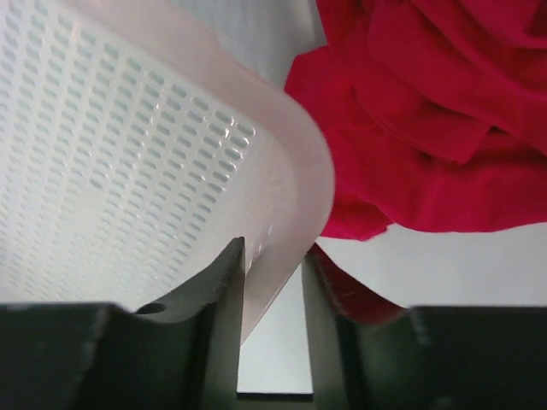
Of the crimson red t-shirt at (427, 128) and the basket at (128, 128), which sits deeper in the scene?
The more distant is the basket.
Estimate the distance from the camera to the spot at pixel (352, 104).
Maybe 16.5 cm.
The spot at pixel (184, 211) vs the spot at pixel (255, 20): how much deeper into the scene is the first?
Just about 5.5 cm.
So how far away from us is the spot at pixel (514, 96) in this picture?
Its depth is about 12.9 cm.
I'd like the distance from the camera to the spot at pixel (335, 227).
21.1 cm, roughly.
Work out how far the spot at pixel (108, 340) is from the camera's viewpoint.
It's about 3.4 cm away.
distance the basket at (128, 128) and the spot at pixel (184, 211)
Approximately 6.6 cm.
